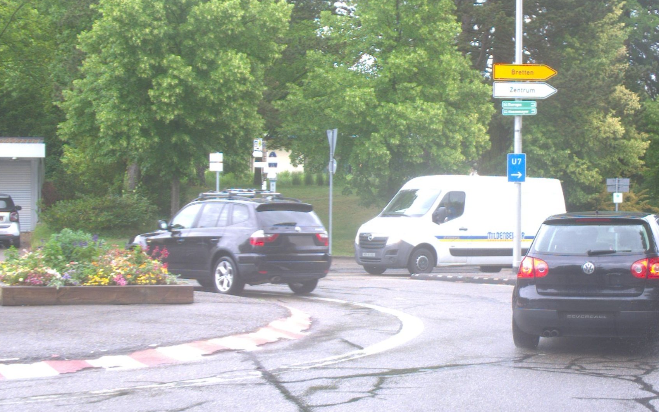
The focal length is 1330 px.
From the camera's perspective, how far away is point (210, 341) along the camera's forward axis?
13643 millimetres

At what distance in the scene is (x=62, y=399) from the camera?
1039 cm

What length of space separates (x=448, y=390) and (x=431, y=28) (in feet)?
101

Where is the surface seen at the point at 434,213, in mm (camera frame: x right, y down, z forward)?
(2426, 179, 30736)

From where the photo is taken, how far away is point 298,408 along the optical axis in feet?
32.4

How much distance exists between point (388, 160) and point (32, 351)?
89.9ft

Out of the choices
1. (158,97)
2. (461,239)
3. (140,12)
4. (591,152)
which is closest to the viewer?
(461,239)

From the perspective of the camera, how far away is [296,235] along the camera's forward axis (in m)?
21.3

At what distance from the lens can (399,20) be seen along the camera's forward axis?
41.7m

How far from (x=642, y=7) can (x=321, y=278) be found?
37.1 meters

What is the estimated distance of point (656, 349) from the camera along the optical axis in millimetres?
12980

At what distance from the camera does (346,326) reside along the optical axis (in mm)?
16624

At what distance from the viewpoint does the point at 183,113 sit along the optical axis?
117ft

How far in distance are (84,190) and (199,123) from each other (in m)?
10.8

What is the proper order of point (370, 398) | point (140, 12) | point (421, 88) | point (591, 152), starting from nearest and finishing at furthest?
point (370, 398) → point (140, 12) → point (421, 88) → point (591, 152)

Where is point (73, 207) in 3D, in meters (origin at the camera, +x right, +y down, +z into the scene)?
(-8.02, 0.04, 41.50)

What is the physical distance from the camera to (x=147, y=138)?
35.9m

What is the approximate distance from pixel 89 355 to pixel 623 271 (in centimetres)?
516

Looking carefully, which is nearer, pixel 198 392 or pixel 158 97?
pixel 198 392

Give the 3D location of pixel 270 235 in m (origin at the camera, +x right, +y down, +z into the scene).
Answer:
(-0.94, 0.46, 21.23)

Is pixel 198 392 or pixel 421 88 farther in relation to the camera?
pixel 421 88

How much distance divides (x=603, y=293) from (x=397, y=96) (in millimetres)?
29345
